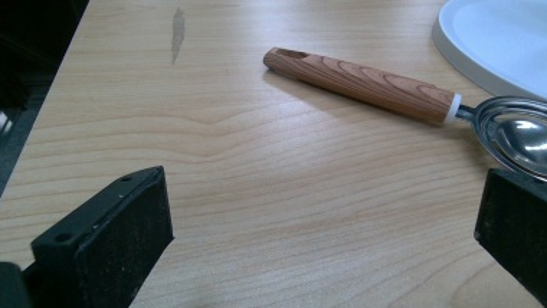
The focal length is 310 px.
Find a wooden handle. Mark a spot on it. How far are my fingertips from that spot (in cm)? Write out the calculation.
Where the fingertips would meet: pixel (317, 193), depth ≈ 11.4 cm
Wooden handle: pixel (390, 91), depth ≈ 17.7 cm
Ahead = object depth − fingertip depth = 17.7 − 11.4 = 6.3 cm
Right of the fingertips ≈ 4.7 cm
Down from the fingertips ≈ -5.4 cm
Total distance = √(ahead² + right² + down²) = √(6.3² + 4.7² + (-5.4)²) = 9.5 cm
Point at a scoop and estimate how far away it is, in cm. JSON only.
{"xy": [537, 137], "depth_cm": 16.6}
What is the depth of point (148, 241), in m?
0.078
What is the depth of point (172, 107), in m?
0.181
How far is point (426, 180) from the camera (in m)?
0.156
